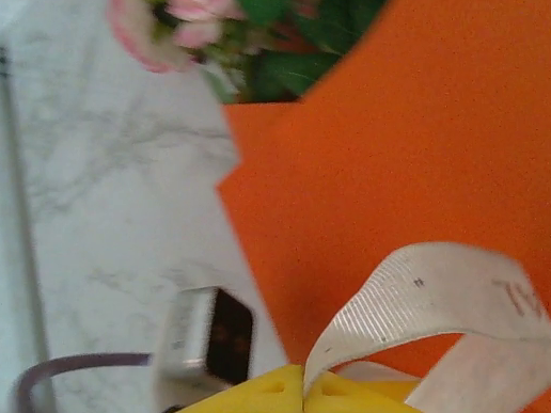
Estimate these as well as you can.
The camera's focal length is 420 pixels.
Which is nearer to the camera, would you say: the flowers near [189, 1] or the point at [28, 264]?
Answer: the flowers near [189, 1]
please estimate depth for the point at [421, 199]
Answer: approximately 15.4 centimeters
Could you check which is nearer to the camera, the point at [330, 27] or the point at [18, 199]?
Answer: the point at [330, 27]
What's the distance to the point at [410, 21] from the camera position?
Answer: approximately 14.6 centimeters
Report the depth value at the point at [409, 178].
Answer: approximately 15.5 centimeters
Camera distance of the point at [418, 31]?
Answer: approximately 14.4 centimeters
how far is the flowers near [189, 1] from the point at [421, 199] in real life
Answer: approximately 16.5 centimeters
